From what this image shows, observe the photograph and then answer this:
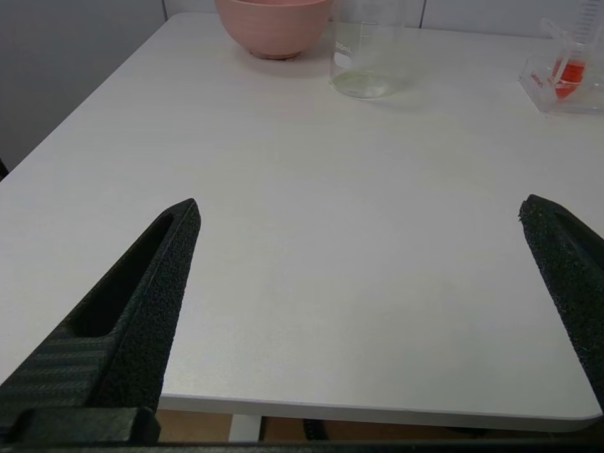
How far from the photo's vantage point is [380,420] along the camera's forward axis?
0.212m

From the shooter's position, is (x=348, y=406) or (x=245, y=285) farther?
(x=245, y=285)

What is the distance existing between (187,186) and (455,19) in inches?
20.35

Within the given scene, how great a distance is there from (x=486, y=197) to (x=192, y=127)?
279 millimetres

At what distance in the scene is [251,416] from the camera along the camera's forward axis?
0.707 ft

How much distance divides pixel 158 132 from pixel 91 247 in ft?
0.483

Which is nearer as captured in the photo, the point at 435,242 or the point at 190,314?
the point at 190,314

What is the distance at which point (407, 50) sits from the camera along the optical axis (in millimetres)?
545

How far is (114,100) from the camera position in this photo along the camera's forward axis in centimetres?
43.7

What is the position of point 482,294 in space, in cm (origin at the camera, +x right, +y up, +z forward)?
(11.8, -4.5, 25.8)

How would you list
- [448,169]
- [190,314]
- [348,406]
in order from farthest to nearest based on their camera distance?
[448,169] > [190,314] > [348,406]

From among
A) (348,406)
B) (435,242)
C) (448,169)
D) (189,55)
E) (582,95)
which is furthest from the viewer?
(189,55)

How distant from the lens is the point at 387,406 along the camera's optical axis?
8.18 inches

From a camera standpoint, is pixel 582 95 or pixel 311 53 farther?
pixel 311 53

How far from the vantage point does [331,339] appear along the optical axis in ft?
0.775

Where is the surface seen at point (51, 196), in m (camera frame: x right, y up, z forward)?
(-0.194, 0.023, 0.328)

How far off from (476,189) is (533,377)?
0.542ft

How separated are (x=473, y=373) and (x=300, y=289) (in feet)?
0.372

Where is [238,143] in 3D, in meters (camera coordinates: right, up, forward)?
(-0.058, 0.077, 0.381)

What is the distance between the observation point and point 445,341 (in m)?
0.234

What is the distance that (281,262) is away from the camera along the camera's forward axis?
0.279 meters

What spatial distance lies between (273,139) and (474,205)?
191 millimetres

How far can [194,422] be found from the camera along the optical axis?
22.0 cm
